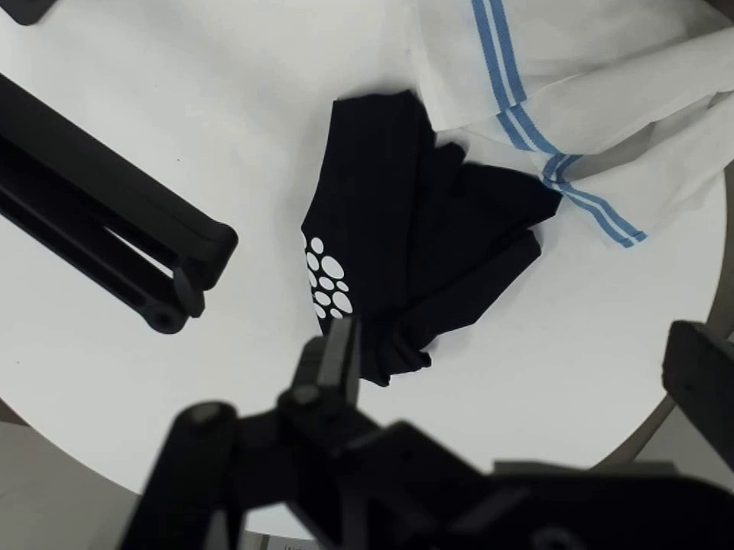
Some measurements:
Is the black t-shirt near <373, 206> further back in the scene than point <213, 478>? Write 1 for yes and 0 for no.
1
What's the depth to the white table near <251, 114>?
The white table near <251, 114> has a depth from the camera of 55.4 centimetres.
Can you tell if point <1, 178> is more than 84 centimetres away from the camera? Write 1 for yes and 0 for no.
0
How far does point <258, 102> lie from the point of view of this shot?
From the lens, point <258, 102> is about 54.8 centimetres away.
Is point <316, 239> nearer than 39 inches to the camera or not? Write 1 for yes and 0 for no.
1
